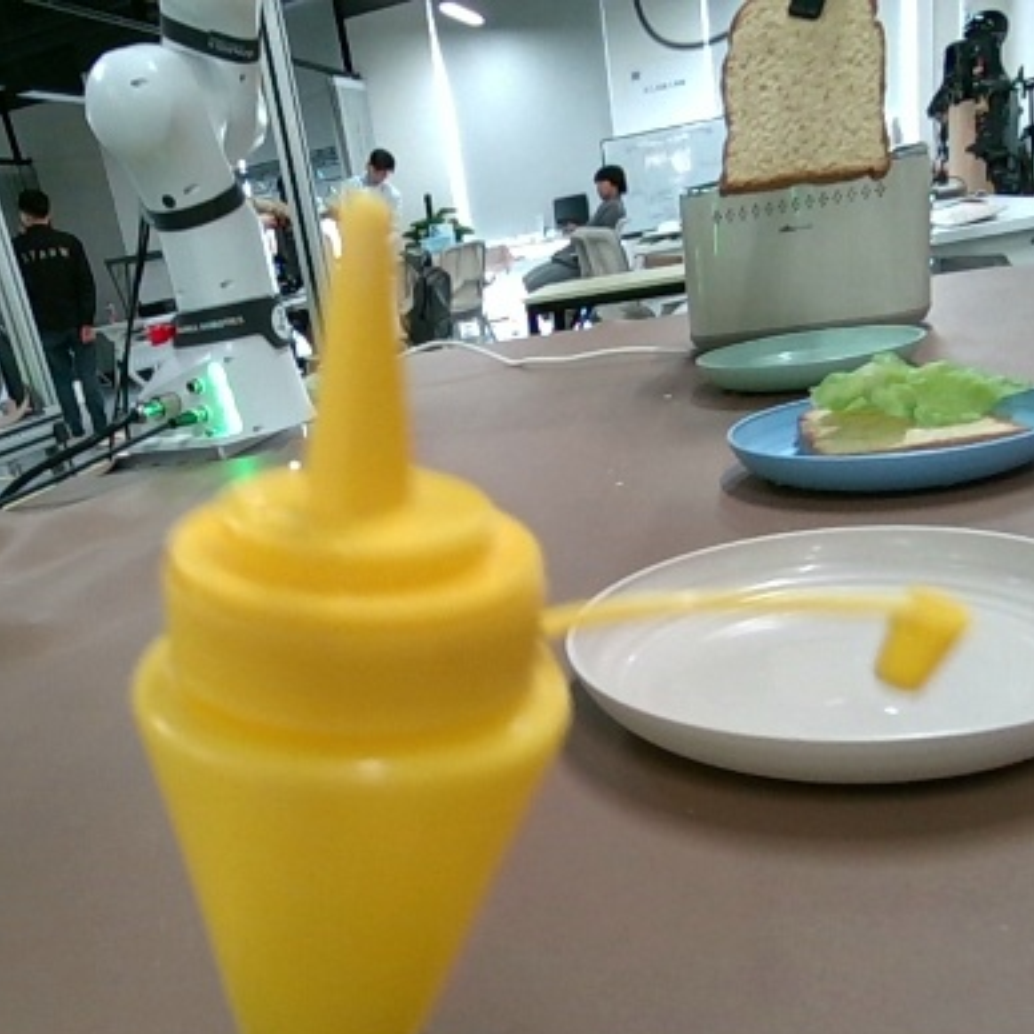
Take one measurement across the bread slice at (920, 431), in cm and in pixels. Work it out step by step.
Physical size ≈ 12.2 cm
Endpoints: (800, 431), (1022, 431)
Size in pixels = 1022 − 800 = 222 px
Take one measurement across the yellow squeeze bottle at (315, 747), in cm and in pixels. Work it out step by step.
Physical size ≈ 4.1 cm
Endpoints: (162, 791), (562, 678)
Size in pixels = √((562 − 162)² + (791 − 678)²) = 416 px
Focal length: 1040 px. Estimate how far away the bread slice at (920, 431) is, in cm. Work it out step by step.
Distance = focal length × physical size ÷ size in pixels = 1040 × 12.2 ÷ 222 = 57.2 cm
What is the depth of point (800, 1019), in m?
0.230
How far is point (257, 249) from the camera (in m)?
1.093
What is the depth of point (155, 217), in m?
1.061
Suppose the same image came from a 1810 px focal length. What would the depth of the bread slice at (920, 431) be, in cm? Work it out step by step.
Distance = focal length × physical size ÷ size in pixels = 1810 × 12.2 ÷ 222 = 99.5 cm
